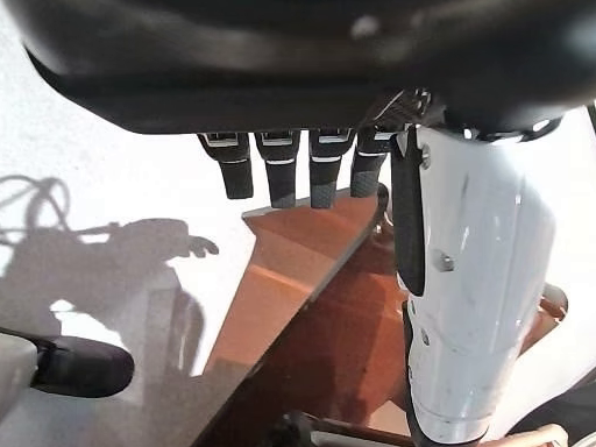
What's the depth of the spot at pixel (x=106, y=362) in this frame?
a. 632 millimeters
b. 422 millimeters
b
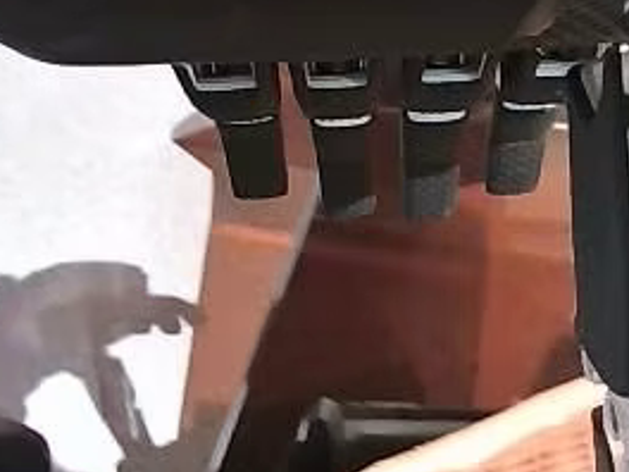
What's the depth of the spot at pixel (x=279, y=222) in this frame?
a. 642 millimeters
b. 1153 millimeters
a
